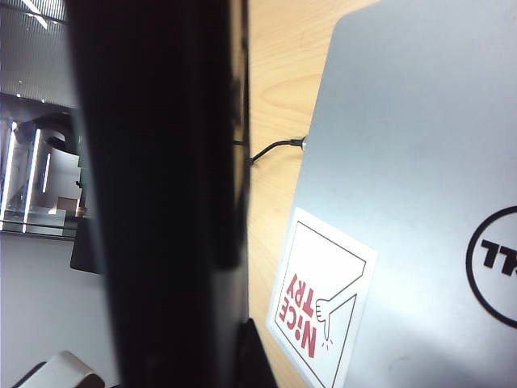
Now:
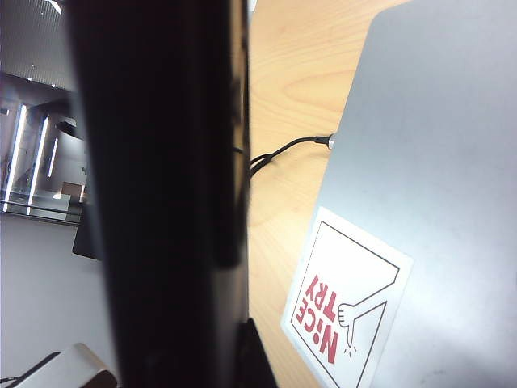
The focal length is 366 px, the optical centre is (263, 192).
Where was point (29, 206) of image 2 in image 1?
[24, 223]
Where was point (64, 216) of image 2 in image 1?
[60, 231]
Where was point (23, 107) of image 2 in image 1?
[14, 124]
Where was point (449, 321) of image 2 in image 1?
[410, 308]
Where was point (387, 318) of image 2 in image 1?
[357, 310]
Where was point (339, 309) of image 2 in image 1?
[316, 305]
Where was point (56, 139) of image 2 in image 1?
[49, 154]
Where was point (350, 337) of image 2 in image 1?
[327, 331]
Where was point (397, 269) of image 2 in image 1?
[364, 262]
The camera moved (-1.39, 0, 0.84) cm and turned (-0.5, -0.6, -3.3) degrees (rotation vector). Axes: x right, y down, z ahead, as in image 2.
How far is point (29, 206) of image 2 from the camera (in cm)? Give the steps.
Same point in image 1: (24, 223)
Lens distortion: small
Without the rotation = (24, 223) rotated by (0.5, 0.6, 3.3) degrees = (28, 206)
Shift in x = 28 - 29 = -1 px, too small to triangulate
Estimated depth: about 418.4 cm
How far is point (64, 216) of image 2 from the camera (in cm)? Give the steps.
Same point in image 1: (60, 231)
Lens distortion: small
Without the rotation = (60, 231) rotated by (0.5, 0.6, 3.3) degrees = (63, 216)
Shift in x = 63 - 64 = -1 px, too small to triangulate
Estimated depth: about 429.0 cm
